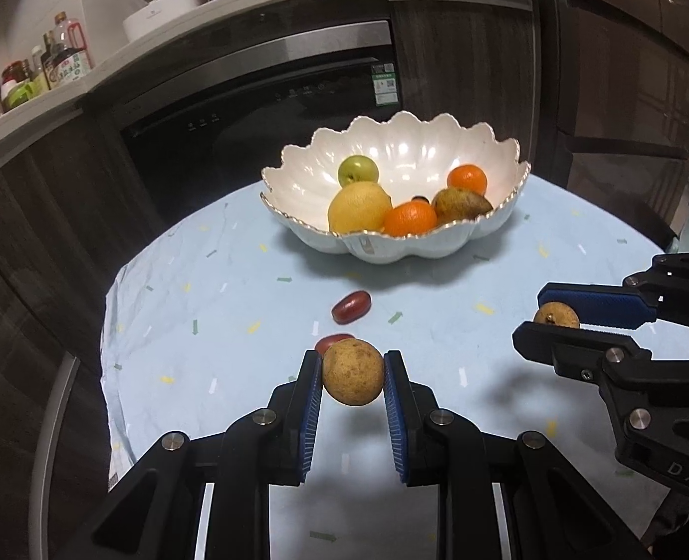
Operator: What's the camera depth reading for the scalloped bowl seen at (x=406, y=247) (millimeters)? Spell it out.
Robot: Two hundred twenty-three millimetres
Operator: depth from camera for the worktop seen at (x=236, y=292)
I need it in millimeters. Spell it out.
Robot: Two hundred eighty-seven millimetres
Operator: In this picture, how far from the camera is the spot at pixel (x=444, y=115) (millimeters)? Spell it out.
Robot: Three hundred sixty-one millimetres
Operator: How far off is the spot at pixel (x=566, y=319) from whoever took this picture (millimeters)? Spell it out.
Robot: One hundred two millimetres
